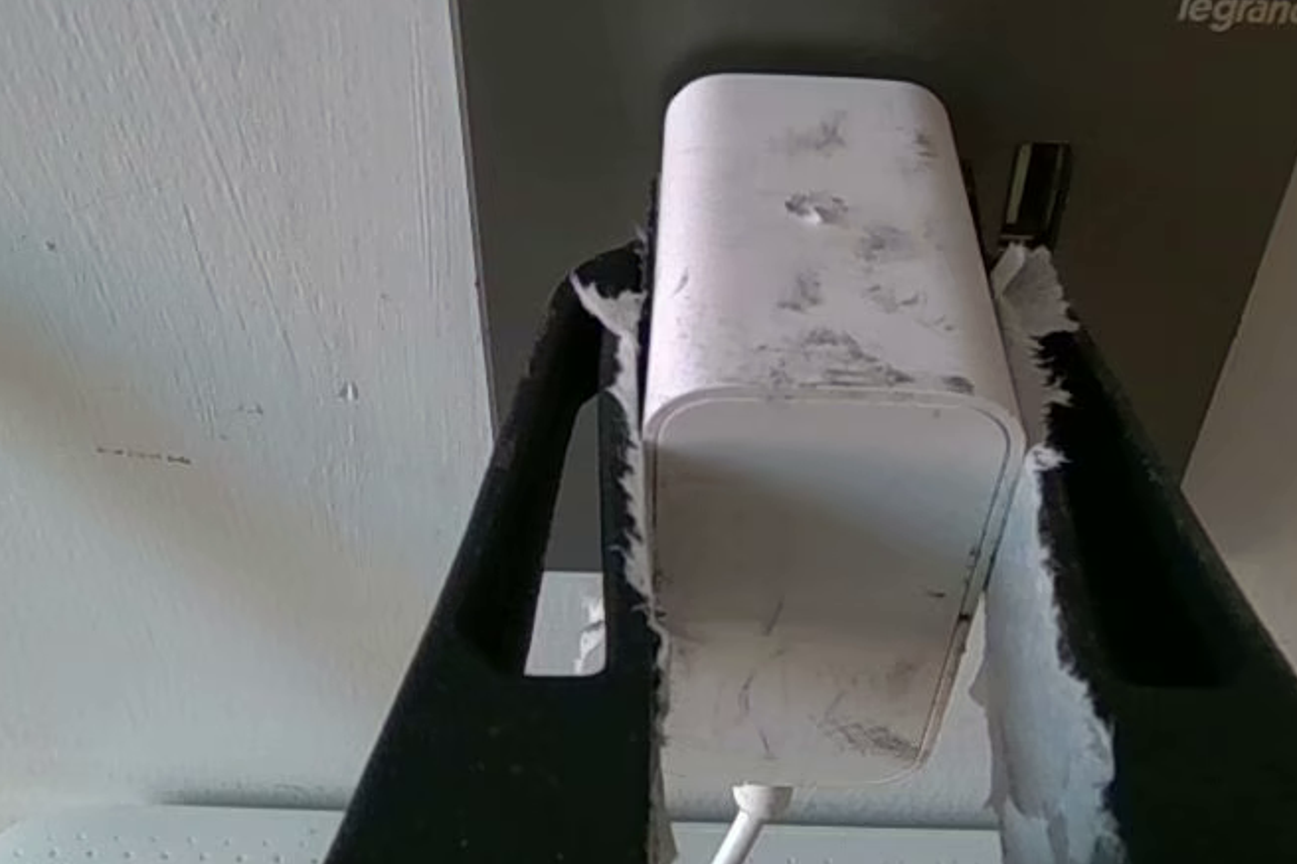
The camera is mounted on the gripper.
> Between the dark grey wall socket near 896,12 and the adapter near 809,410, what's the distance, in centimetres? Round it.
Approx. 5 cm.
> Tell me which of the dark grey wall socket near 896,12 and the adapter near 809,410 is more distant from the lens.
The dark grey wall socket.
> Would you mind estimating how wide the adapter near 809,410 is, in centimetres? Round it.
Approx. 3 cm.
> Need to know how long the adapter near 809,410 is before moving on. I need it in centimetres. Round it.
Approx. 7 cm.
